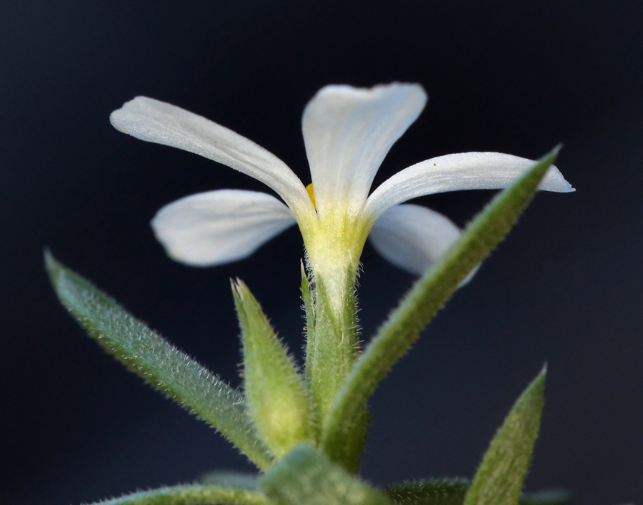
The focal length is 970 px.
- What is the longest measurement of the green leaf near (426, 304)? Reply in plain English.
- The span of the green leaf near (426, 304) along its longest direction is 1.2 centimeters.
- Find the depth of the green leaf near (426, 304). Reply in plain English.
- From where the picture was taken, the green leaf near (426, 304) is about 3.0 centimeters away.
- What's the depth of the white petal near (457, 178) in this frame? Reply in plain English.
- The white petal near (457, 178) appears at a camera distance of 3.8 centimeters.
